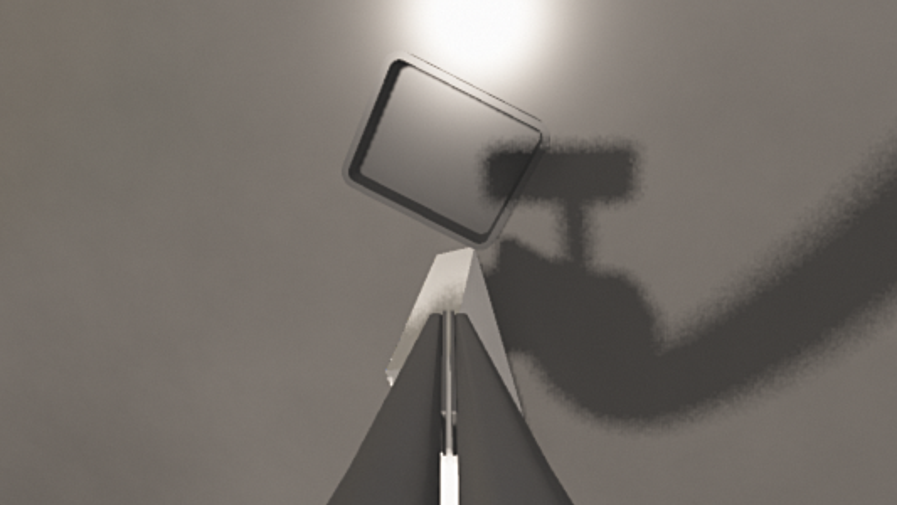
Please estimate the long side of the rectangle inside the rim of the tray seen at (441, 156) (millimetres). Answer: 83 mm
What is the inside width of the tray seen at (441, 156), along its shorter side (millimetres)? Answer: 67 mm
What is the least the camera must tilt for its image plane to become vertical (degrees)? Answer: 68°
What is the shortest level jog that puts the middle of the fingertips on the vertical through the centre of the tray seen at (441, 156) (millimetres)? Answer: 30 mm
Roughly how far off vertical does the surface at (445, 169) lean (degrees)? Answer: 90°
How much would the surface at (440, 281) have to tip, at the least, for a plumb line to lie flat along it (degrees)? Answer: 0°
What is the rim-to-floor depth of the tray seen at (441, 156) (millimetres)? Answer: 18 mm
